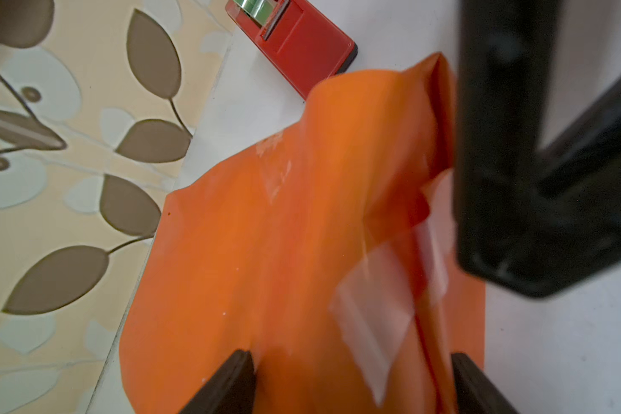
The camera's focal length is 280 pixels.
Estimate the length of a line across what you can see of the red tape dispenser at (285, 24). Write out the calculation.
True size: about 4.8 cm
Edges: (259, 49), (310, 3)
Size in the image = sqrt((310 - 259)^2 + (49 - 3)^2) = 69 px
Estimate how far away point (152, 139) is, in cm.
45.5
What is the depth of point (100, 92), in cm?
40.3
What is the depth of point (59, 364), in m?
0.412
